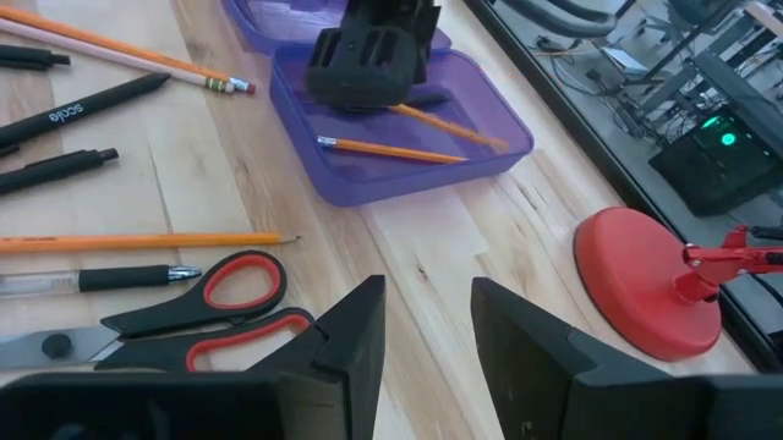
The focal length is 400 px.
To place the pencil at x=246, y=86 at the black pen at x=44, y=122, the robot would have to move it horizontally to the left in the image.
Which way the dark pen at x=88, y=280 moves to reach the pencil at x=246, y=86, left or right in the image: right.
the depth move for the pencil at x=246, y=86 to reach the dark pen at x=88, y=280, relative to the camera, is closer
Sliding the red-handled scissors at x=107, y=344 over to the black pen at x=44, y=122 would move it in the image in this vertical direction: up.
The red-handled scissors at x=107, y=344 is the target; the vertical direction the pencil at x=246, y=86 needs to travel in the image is down.
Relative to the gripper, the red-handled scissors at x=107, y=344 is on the left.
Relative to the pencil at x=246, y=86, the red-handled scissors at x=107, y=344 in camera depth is closer.
